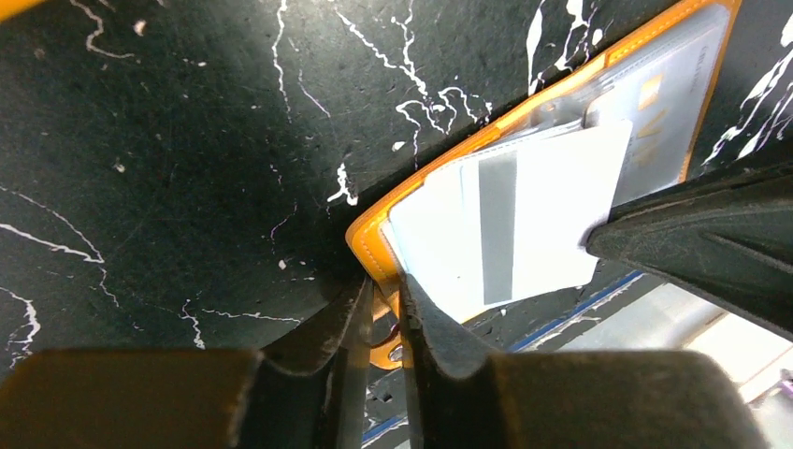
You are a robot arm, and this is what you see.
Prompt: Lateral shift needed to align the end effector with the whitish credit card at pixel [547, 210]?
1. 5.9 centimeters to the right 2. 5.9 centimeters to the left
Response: 1

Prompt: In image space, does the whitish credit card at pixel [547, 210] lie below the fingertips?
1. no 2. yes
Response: 1

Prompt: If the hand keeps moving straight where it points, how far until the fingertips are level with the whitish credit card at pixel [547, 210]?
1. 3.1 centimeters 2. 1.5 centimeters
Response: 2

